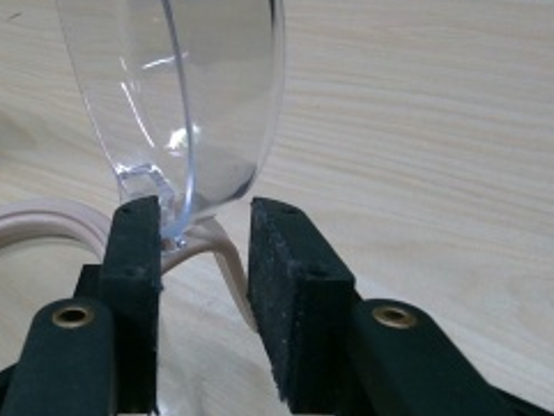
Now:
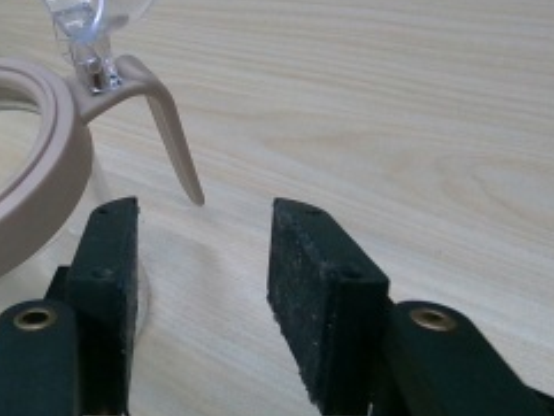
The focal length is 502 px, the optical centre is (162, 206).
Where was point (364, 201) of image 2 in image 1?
hidden
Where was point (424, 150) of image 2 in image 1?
[495, 267]
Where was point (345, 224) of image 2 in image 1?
hidden
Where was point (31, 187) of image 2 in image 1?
hidden
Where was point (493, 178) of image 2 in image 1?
out of view
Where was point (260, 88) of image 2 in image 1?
[315, 183]
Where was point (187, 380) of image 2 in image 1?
out of view
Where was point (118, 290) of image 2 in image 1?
on the gripper
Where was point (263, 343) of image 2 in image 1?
out of view
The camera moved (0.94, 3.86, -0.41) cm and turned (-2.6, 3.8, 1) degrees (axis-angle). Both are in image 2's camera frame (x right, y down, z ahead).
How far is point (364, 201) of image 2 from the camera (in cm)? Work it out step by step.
In image 1: hidden, so can't triangulate
Estimated depth ≈ 20.9 cm
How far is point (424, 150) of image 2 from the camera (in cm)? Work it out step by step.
In image 1: (495, 267)
Lens distortion: small
Corrected for the turn = (495, 267) rotated by (2.6, -3.8, -1) degrees = (449, 237)
Shift in y = 237 - 150 = 87 px
Pixels from centre = 237 - 206 = 31 px
Depth = (focal length * move down - pixels from centre * move ahead) / shift = (502 * 3.86 - 31 * (-0.41)) / 87 = (1937.72 - (-12.71)) / 87 = 1950.43 / 87 = 22.4 cm
